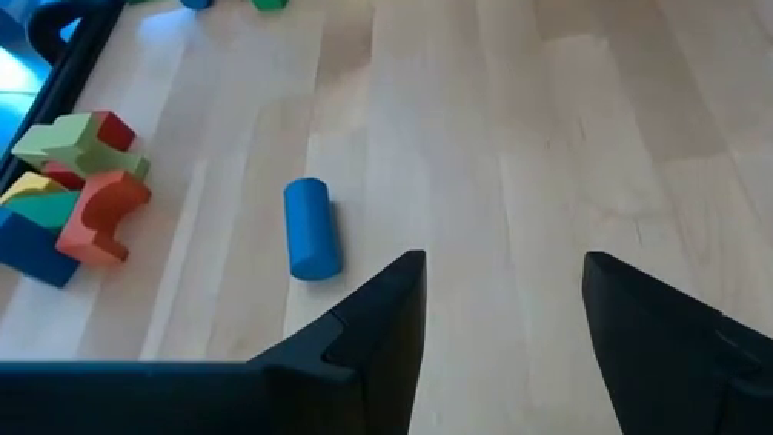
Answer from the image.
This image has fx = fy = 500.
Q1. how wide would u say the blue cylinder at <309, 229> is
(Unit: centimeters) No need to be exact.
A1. 3

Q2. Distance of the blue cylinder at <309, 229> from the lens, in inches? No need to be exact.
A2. 12

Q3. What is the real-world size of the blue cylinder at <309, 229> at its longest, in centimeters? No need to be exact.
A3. 7

